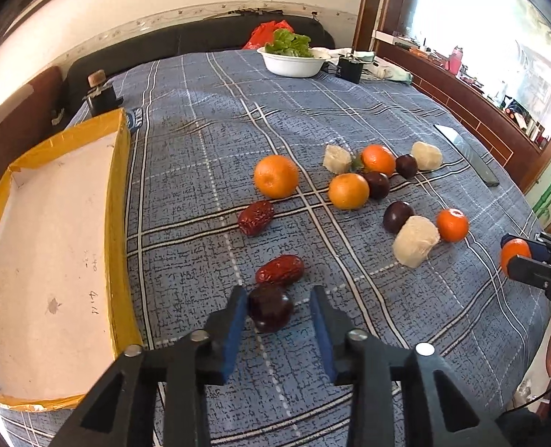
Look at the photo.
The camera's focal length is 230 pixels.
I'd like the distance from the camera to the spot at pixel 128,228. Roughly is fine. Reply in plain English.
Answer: Close to 17 cm.
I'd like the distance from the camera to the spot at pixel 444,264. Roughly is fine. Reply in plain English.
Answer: Close to 16 cm.
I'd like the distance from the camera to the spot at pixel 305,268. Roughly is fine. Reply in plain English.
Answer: Close to 16 cm.
